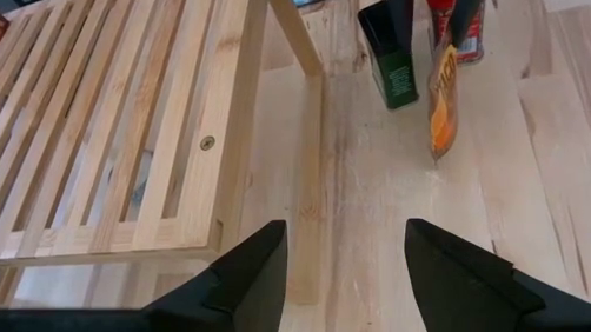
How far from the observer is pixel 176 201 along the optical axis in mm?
216

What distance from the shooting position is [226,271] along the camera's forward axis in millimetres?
74

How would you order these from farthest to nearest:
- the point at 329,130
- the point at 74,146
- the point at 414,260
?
the point at 329,130 → the point at 74,146 → the point at 414,260

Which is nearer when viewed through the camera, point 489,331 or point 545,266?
point 489,331

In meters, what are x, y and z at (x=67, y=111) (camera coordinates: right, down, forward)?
(-0.168, -0.040, 0.284)

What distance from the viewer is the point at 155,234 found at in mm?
199

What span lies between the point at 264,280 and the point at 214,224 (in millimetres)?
118

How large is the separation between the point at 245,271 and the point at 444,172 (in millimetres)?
303

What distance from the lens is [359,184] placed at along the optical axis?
0.363 m

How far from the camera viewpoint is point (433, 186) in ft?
1.106

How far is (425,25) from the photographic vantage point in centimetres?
43.2

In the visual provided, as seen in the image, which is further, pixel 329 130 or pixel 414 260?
pixel 329 130

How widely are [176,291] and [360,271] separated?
0.905 ft

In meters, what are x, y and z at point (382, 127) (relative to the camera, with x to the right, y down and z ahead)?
(0.088, -0.039, 0.386)

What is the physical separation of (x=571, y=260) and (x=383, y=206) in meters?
0.147

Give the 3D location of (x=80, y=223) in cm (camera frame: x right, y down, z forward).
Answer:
(-12.5, 3.3, 22.2)

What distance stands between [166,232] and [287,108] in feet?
0.881

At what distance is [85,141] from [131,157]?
0.188 feet

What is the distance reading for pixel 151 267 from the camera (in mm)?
398

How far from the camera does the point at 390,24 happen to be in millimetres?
327

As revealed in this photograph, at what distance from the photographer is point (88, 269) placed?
16.77 inches

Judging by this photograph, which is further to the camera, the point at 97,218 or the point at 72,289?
the point at 72,289

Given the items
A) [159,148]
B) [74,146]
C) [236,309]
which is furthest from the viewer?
[74,146]
